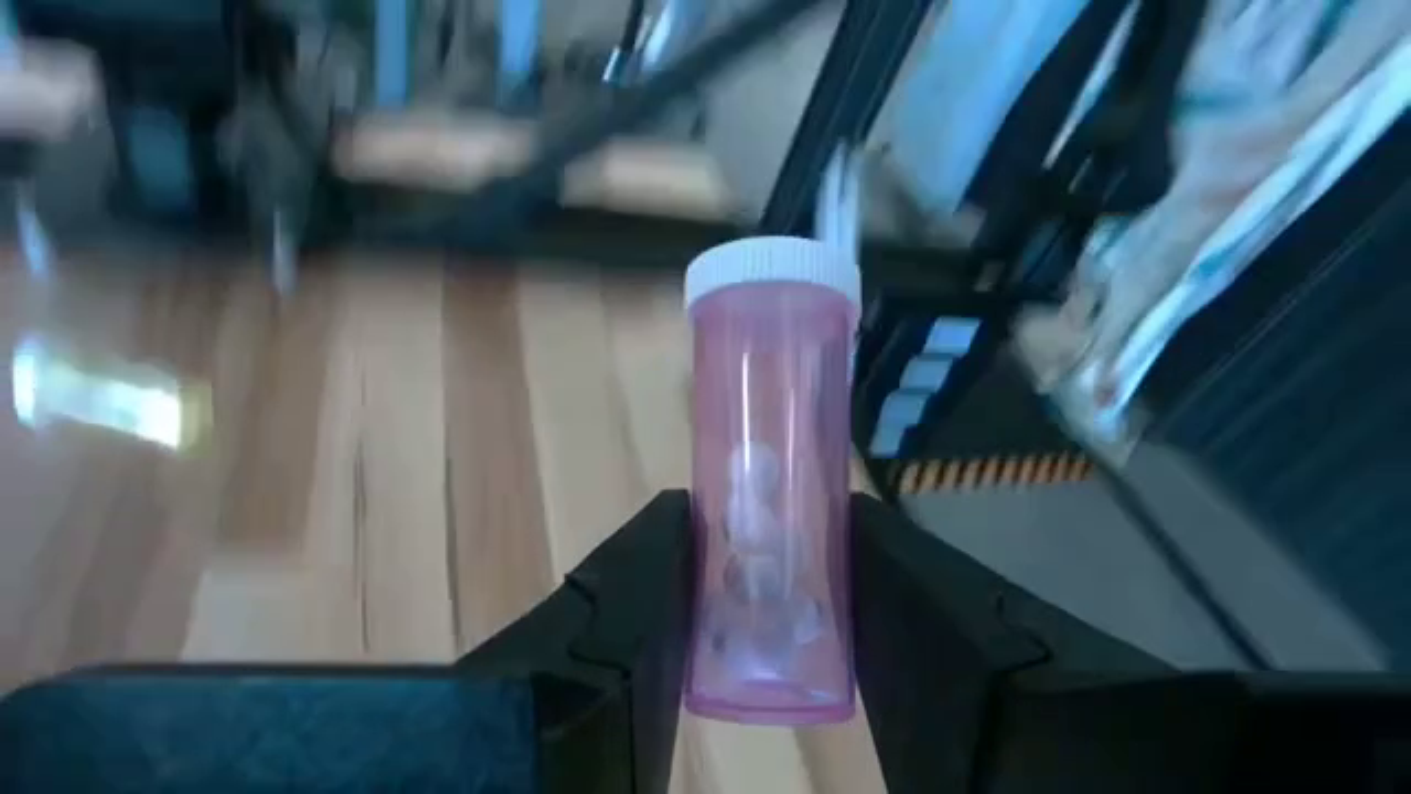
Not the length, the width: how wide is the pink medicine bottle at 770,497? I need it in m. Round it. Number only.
0.02
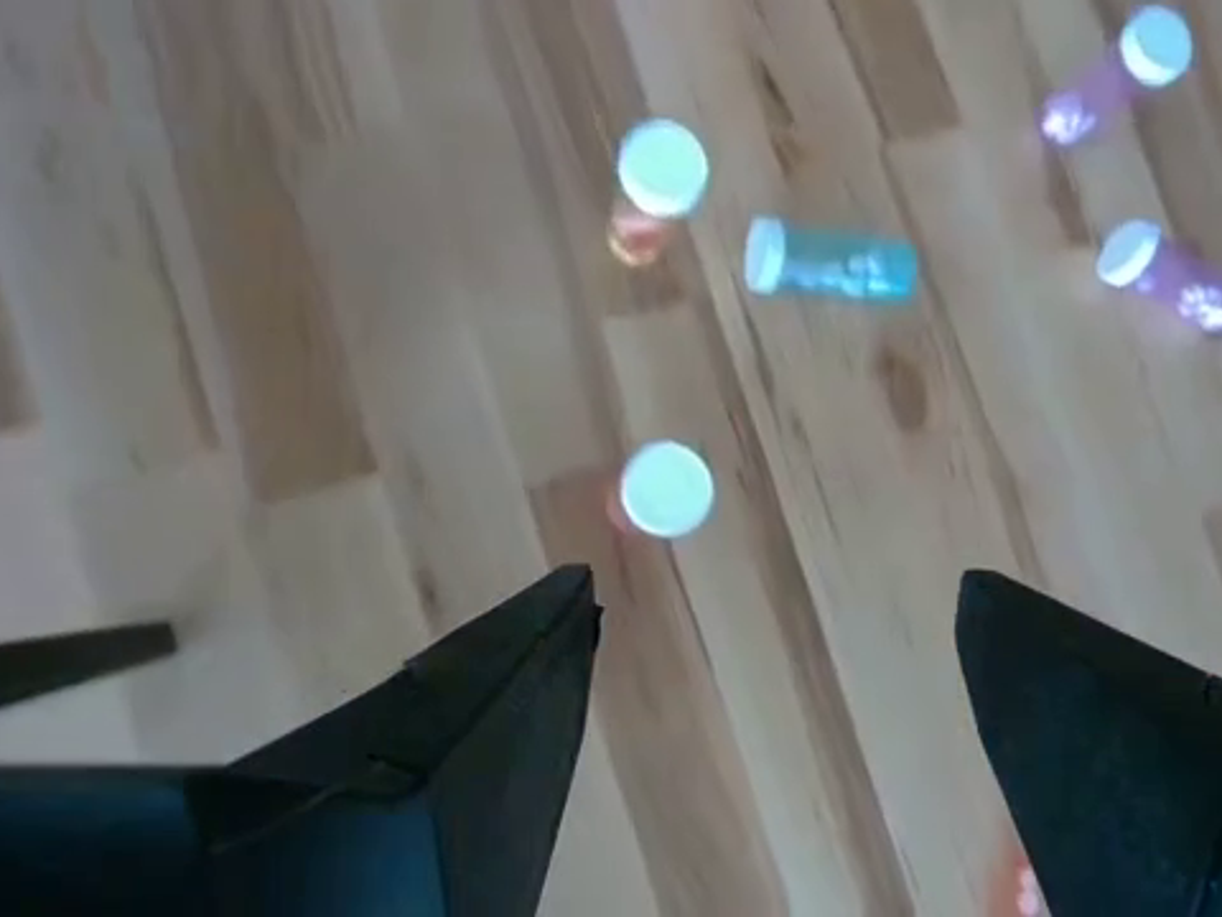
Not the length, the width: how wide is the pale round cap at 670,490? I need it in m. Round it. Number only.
0.03
